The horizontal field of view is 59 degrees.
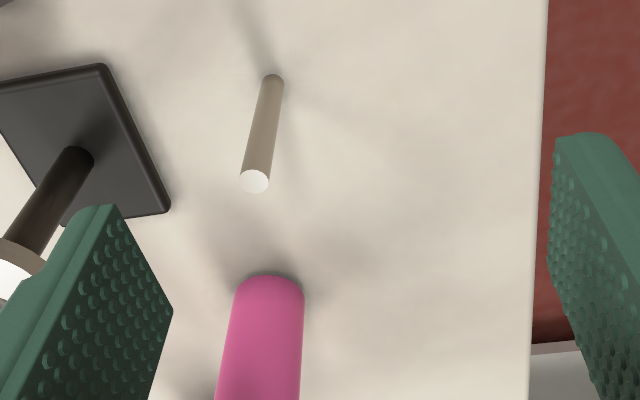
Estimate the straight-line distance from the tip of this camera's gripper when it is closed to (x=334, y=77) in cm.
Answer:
36.3

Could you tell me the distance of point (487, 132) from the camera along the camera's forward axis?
1.661 feet

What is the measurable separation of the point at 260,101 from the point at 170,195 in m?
0.174

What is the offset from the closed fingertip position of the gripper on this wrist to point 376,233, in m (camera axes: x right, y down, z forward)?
(0.055, 0.027, 0.455)

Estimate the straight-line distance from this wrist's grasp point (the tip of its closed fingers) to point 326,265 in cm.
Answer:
49.0

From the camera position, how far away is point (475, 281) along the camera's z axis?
627 millimetres

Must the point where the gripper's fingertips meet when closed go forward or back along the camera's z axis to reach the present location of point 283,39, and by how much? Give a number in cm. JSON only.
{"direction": "forward", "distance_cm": 32.6}

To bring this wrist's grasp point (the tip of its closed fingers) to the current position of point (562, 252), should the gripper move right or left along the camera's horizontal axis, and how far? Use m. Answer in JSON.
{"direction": "right", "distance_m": 0.046}

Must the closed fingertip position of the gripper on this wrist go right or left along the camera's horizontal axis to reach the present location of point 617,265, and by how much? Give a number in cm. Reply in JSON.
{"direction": "right", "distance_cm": 4.3}

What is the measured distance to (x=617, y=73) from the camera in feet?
4.267

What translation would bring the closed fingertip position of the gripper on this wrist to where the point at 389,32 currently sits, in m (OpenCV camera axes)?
(0.052, -0.143, 0.320)

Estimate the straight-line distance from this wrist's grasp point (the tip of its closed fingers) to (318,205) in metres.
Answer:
0.433

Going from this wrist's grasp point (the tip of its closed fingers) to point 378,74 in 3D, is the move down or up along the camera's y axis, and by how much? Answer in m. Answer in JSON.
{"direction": "up", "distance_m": 0.114}

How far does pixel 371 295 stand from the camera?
64.6cm

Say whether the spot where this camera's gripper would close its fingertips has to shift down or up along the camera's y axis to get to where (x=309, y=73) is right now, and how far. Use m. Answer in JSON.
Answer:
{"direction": "up", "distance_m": 0.115}

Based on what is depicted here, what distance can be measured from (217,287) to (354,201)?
200mm

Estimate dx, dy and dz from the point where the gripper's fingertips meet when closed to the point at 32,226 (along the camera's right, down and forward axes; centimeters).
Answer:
(-22.0, 1.2, 28.9)

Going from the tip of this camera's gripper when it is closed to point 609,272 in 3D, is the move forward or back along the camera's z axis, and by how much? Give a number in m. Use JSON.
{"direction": "back", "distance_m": 0.041}

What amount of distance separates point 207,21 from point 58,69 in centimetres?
14.0

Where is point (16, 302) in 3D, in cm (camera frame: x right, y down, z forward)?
(-5.7, 1.9, 10.5)
